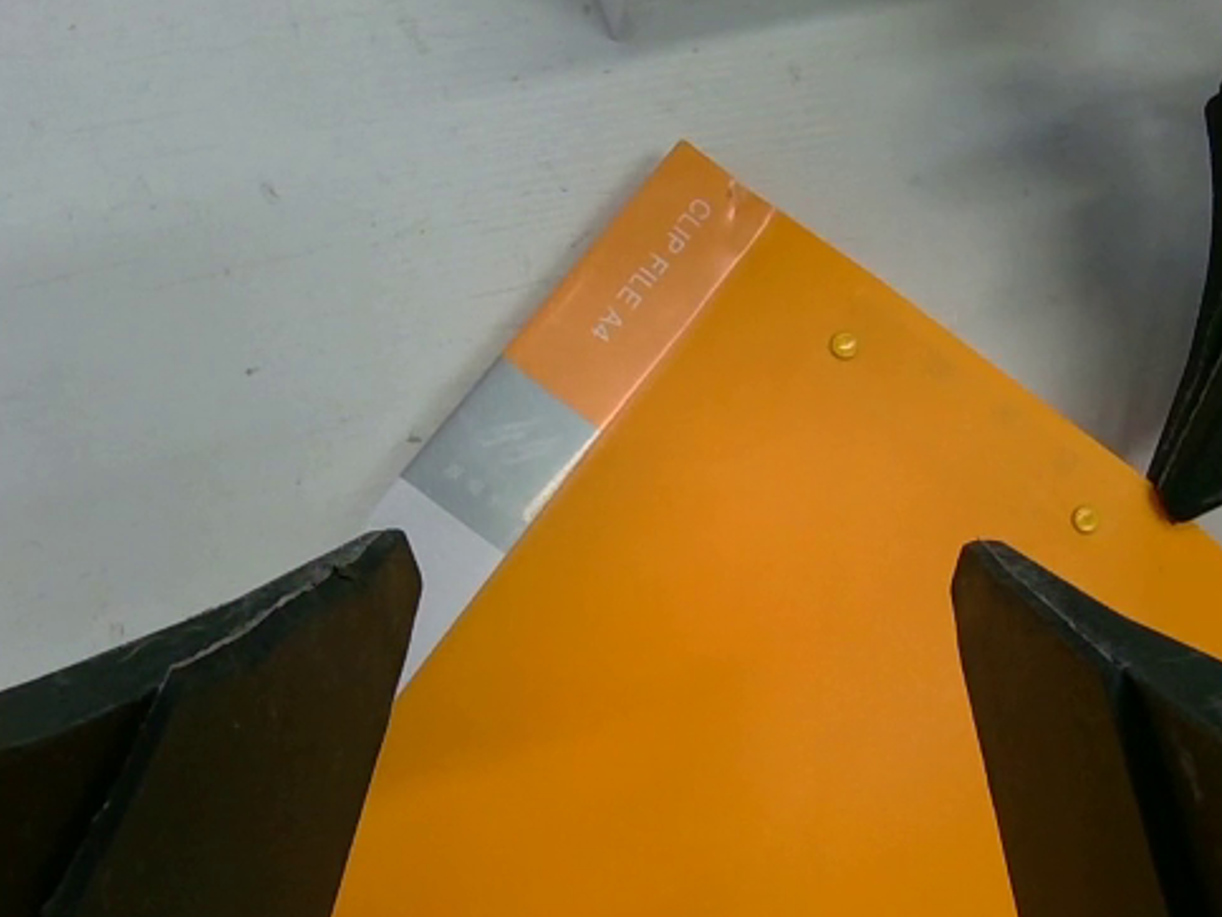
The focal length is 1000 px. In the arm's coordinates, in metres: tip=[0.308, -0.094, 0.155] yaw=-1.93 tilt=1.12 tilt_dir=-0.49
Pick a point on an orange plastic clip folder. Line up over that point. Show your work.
Orange plastic clip folder: at (680, 807)
Going straight down, the gripper lands at: (583, 605)
Offset right in the picture ≈ 0.027 m
Offset up in the picture ≈ -0.052 m
Picture right, in the arm's axes = (cos(yaw), sin(yaw)) = (cos(-1.93), sin(-1.93)) = (-0.352, -0.936)
Picture up, in the arm's axes = (-sin(yaw), cos(yaw)) = (0.936, -0.352)
Move = offset right × picture right + offset up × picture up = 0.027 × (-0.352, -0.936) + (-0.052) × (0.936, -0.352) = (-0.058, -0.007) m
New position = tip + move = (0.308, -0.094) + (-0.058, -0.007) = (0.250, -0.101) m
Distance to move = √((-0.058)² + (-0.007)²) = 0.058 m
Lined up before the move (within 0.02 m)? 0.058 ≥ 0.02, so no
